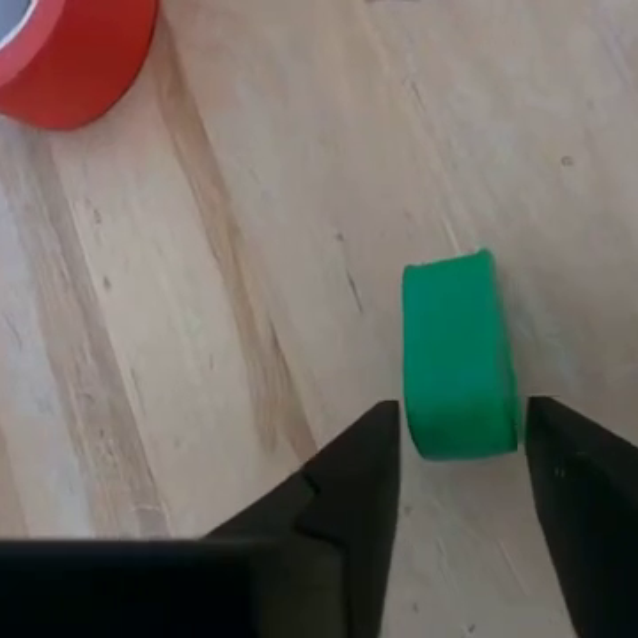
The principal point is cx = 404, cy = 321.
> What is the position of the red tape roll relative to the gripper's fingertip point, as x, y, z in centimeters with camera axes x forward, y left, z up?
2.3, 9.9, 8.1
